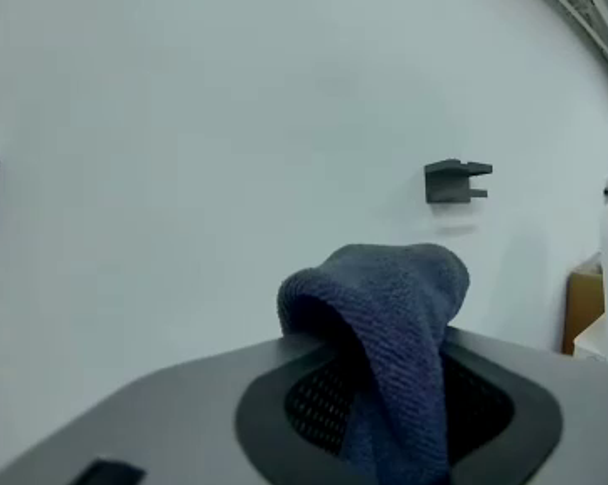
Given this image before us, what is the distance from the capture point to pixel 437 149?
1.824 ft

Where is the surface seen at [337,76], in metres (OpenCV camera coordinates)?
(0.054, -0.365, 0.486)

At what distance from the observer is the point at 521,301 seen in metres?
0.678

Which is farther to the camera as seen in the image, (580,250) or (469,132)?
(580,250)

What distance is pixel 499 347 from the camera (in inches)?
2.64

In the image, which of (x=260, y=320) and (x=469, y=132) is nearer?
(x=260, y=320)

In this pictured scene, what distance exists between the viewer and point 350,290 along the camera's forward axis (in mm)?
77

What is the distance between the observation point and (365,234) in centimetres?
52.6

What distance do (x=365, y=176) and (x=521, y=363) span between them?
502mm

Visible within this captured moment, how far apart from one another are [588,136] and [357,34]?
5.539ft

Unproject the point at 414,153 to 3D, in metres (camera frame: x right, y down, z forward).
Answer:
(0.259, -0.217, 0.541)

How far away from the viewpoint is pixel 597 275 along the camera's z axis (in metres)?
0.629

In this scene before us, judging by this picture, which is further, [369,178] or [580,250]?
[580,250]

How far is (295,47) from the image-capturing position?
461mm

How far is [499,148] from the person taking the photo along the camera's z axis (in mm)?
613

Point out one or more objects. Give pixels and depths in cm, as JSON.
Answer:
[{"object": "cloth", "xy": [396, 358], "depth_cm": 6.9}]

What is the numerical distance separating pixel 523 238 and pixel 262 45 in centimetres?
97.6

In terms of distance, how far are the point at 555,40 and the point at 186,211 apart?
2051mm
